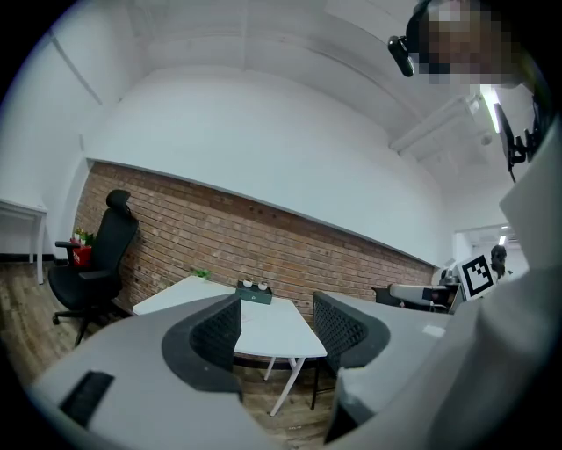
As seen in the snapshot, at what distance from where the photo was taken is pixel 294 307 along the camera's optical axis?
0.915 meters

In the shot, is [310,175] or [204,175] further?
[310,175]

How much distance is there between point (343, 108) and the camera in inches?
43.52

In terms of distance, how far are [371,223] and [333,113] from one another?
1.181 m

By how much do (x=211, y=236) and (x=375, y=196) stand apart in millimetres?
1534

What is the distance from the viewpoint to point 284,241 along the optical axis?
3.629 ft

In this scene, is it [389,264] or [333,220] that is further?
[389,264]

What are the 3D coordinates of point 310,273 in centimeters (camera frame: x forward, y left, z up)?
(111.4, -26.5, -42.7)

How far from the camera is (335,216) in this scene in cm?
104.1

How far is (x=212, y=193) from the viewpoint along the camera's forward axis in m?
1.033

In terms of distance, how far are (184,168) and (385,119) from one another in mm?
2219

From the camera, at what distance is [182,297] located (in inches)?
22.45

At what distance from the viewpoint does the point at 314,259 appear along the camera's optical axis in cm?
113.7

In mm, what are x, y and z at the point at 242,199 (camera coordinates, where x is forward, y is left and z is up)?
(1078, 314, 222)

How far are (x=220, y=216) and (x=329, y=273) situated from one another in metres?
1.086

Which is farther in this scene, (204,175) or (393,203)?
(393,203)

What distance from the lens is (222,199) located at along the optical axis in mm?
1044

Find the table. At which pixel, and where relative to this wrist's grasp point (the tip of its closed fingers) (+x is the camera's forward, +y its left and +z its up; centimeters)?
(176, 294), offset (45.8, 58.0, -32.9)
